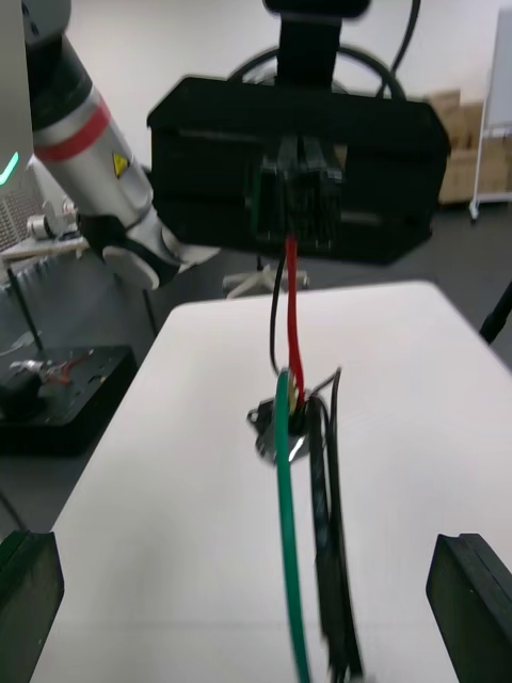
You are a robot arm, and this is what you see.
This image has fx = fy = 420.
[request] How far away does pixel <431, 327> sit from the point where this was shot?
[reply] Roughly 91.6 cm
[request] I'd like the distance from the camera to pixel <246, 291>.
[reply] Roughly 309.0 cm
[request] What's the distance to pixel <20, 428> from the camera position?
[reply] Roughly 176.8 cm
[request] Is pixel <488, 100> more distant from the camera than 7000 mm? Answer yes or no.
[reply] No
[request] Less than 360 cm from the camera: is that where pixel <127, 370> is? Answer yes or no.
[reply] Yes
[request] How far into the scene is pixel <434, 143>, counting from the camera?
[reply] Roughly 15.8 cm
